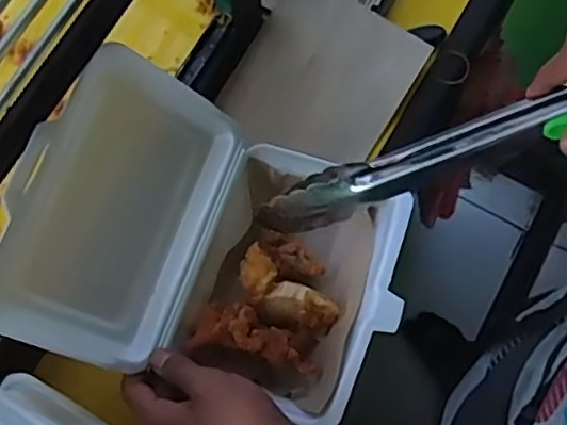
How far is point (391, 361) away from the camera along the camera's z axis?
1.283 meters

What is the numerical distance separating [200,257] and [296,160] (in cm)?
10.0

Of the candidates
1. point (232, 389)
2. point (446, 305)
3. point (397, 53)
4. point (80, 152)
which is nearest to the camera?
point (232, 389)

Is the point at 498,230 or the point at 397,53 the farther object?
the point at 498,230

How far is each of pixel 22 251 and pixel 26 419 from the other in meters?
0.107

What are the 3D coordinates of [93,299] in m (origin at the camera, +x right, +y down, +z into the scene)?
(-0.128, 0.059, 0.447)

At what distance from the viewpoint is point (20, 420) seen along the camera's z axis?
36.9cm

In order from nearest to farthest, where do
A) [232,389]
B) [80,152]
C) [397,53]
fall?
1. [232,389]
2. [80,152]
3. [397,53]

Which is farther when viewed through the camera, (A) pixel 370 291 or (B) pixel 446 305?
(B) pixel 446 305

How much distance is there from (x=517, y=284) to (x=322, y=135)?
912 mm

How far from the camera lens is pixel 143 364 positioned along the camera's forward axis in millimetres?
448

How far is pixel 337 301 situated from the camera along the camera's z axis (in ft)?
1.555

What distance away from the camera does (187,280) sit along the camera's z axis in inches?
18.77

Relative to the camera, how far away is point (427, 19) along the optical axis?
562 mm

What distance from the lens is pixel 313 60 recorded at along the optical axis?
0.544 m

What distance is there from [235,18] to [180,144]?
0.377 ft

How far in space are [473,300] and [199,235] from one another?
95.4cm

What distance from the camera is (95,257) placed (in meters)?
0.453

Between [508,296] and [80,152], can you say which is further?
[508,296]

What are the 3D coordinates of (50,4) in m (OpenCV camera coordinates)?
(-0.183, -0.163, 0.523)

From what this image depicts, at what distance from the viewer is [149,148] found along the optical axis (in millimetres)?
470

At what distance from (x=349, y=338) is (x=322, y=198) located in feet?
0.358

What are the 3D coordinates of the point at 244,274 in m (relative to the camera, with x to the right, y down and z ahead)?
(-0.028, 0.044, 0.475)
